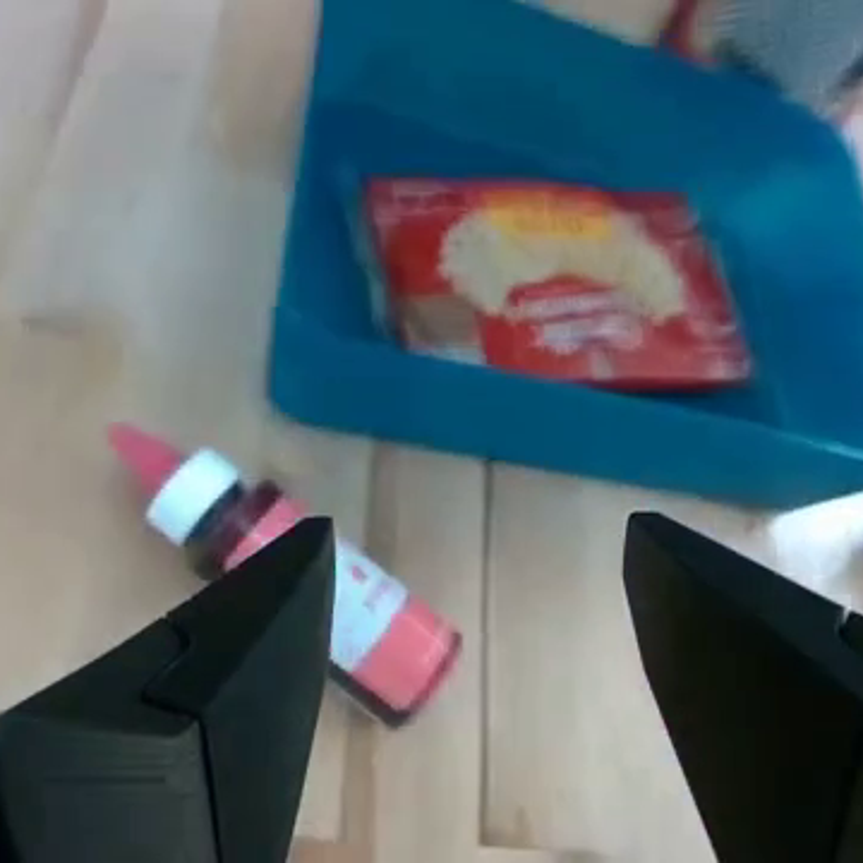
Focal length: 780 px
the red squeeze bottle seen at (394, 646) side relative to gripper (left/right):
left
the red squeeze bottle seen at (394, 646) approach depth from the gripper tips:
8.4 centimeters
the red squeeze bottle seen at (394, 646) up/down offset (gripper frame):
7.7 centimeters down
